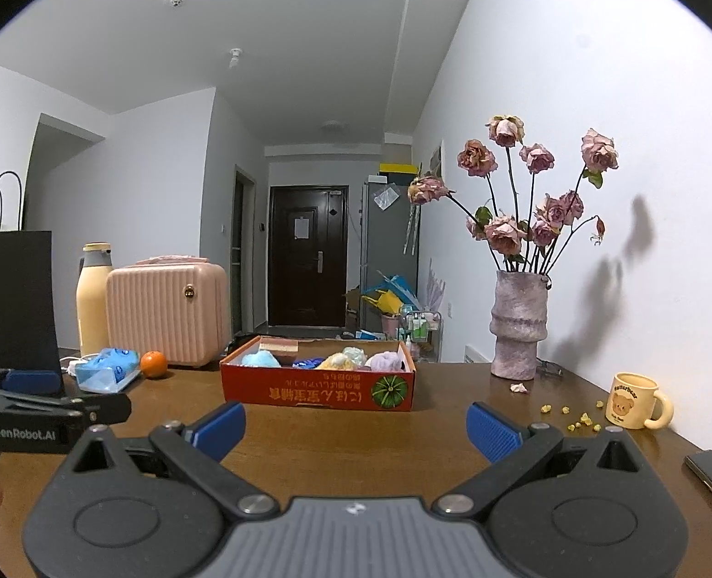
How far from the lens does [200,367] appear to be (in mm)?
722

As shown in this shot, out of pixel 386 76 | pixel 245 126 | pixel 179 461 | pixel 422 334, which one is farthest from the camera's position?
pixel 245 126

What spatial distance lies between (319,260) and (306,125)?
2.018 metres

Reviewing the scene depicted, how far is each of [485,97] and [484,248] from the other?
75.9 cm

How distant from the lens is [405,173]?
10.917ft

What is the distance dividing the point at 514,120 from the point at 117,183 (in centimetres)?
356.0

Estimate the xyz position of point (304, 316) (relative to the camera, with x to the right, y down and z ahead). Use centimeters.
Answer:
(-79.2, 41.0, 515.9)

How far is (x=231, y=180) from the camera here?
11.448ft

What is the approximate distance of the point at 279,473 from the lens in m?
0.350

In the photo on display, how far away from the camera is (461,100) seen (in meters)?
1.774

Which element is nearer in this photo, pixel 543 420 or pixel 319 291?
pixel 543 420

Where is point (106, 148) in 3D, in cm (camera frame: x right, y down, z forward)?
(-264.7, -159.1, 269.8)

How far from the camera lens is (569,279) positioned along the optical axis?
2.614 ft

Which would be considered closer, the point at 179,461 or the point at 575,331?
the point at 179,461

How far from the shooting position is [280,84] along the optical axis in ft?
9.279

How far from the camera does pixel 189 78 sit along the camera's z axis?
244.1 cm

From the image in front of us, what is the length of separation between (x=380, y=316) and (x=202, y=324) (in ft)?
8.215

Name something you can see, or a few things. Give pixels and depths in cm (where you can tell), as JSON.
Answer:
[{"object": "striped sponge", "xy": [277, 346], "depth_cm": 59.8}, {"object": "red cardboard box", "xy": [318, 390], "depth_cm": 53.6}, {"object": "lilac towel roll", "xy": [386, 361], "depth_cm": 55.6}, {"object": "bear mug", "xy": [633, 401], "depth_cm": 40.1}, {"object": "flower vase", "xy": [519, 326], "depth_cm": 66.9}, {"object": "phone", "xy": [707, 468]}]
